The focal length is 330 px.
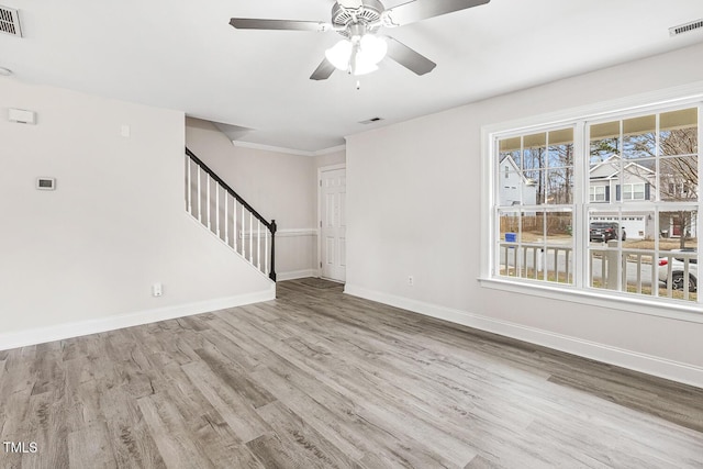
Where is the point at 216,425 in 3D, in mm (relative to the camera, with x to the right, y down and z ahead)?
(-820, 1164, 2016)

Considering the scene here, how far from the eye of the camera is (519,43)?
242 centimetres

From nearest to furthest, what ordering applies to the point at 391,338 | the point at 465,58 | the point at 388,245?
the point at 465,58 → the point at 391,338 → the point at 388,245

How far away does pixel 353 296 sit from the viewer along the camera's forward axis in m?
5.22

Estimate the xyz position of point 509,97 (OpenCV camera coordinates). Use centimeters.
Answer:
(164, -143, 345)

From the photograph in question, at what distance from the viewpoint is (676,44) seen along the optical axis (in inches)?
95.8

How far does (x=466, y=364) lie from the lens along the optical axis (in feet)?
9.39

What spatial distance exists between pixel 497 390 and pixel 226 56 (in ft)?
10.8

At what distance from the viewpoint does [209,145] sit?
17.6 ft

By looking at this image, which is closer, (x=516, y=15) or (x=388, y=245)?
(x=516, y=15)

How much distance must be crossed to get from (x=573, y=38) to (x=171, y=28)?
9.20ft

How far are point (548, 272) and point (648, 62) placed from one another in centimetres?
196

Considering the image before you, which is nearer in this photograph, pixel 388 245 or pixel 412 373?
pixel 412 373

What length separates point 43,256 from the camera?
3.32m

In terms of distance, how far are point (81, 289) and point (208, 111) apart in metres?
2.43

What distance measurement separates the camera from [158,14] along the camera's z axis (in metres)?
2.10

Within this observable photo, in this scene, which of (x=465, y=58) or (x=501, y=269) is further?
(x=501, y=269)

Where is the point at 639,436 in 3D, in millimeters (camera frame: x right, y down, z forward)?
(1682, 1179, 1931)

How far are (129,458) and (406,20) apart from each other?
2747 mm

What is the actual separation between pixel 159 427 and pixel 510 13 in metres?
3.33

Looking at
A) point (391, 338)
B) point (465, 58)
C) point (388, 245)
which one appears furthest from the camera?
point (388, 245)

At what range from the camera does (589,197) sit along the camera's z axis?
10.0ft

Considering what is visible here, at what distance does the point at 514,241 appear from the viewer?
3.61 m
